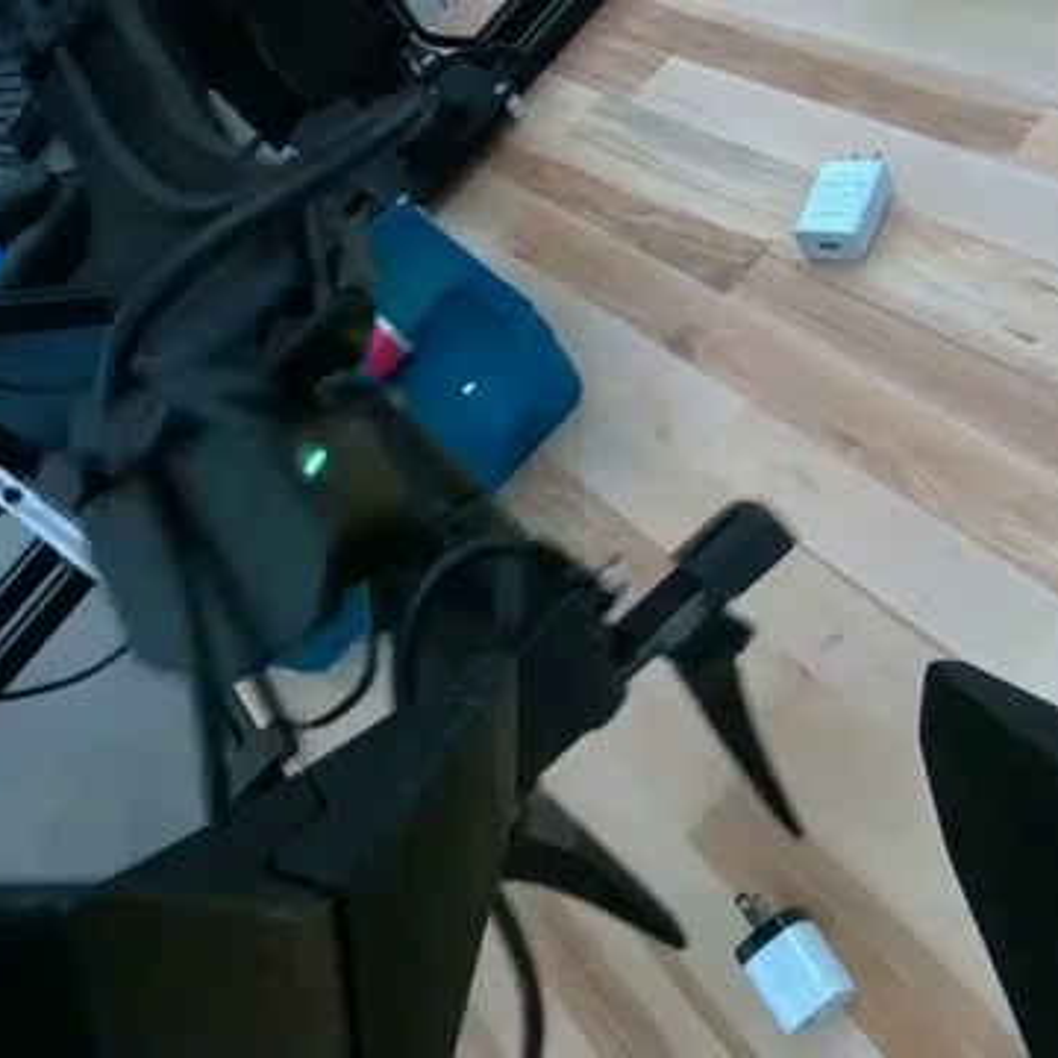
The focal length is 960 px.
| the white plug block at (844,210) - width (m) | 0.04 |
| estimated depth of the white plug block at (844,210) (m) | 0.49 |
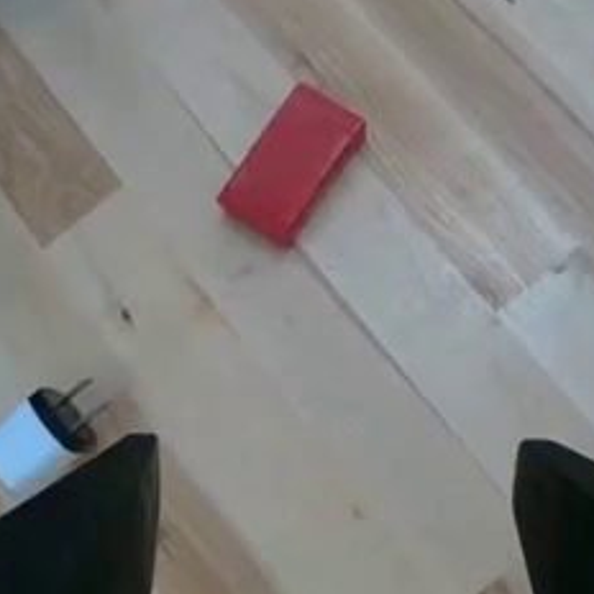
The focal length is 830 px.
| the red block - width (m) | 0.03 |
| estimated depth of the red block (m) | 0.34 |
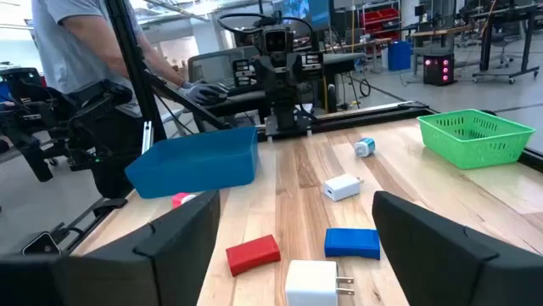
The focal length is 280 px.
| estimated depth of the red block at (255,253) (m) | 0.33 |
